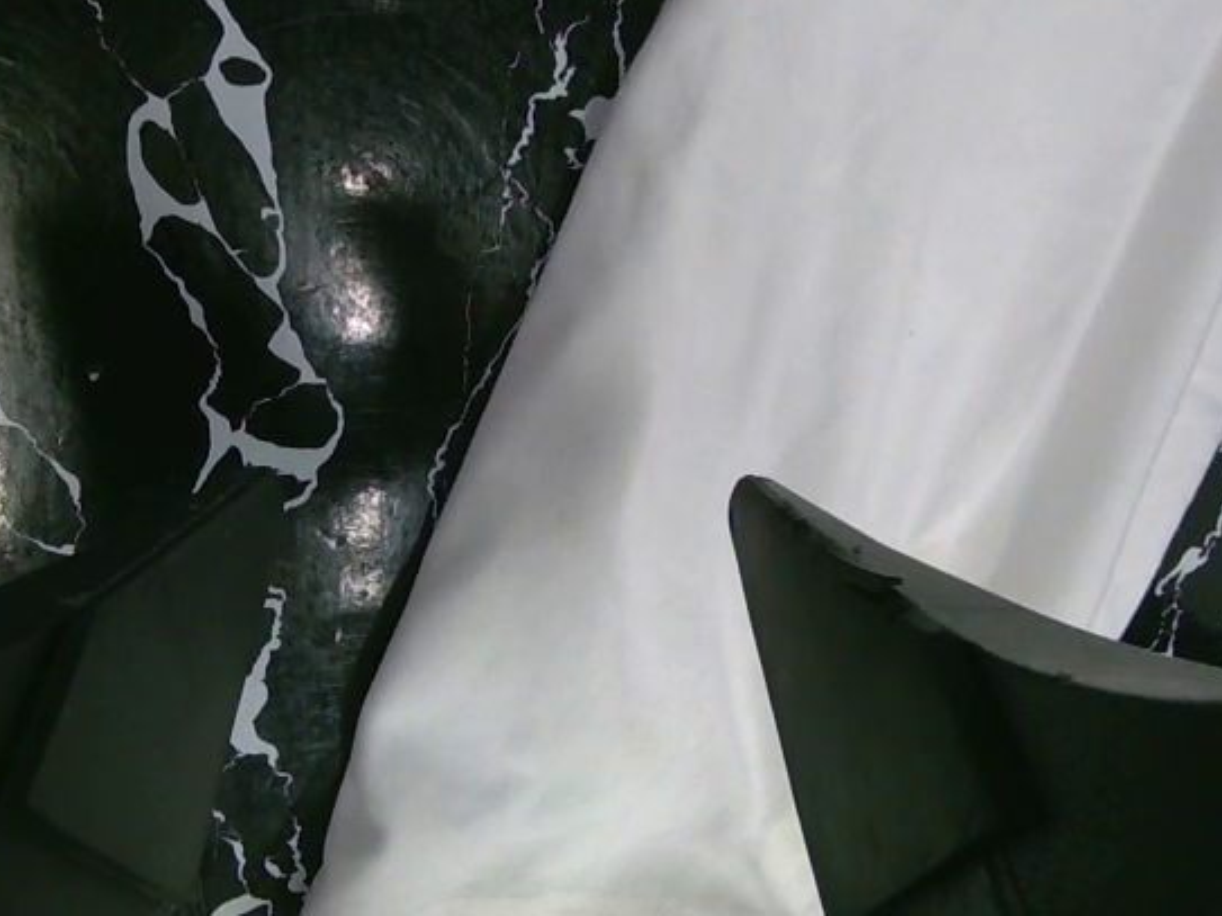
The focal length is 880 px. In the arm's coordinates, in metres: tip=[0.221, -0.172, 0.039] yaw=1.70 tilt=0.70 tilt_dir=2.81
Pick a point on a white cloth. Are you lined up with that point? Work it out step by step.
White cloth: at (896, 253)
Where the gripper would land, going straight down: (463, 454)
Error right in the image: about 0.103 m
Error up in the image: about 0.037 m
Image right, in the arm's axes = (cos(yaw), sin(yaw)) = (cos(1.70), sin(1.70)) = (-0.129, 0.992)
Image up, in the arm's axes = (-sin(yaw), cos(yaw)) = (-0.992, -0.129)
Move = error right * image right + error up * image up = 0.103 * (-0.129, 0.992) + 0.037 * (-0.992, -0.129) = (-0.050, 0.097) m
Target = tip + move = (0.221, -0.172) + (-0.050, 0.097) = (0.171, -0.075) m
Distance to move = sqrt((-0.050)^2 + 0.097^2) = 0.109 m
Lined up (within 0.02 m)? 0.109 >= 0.02, so no
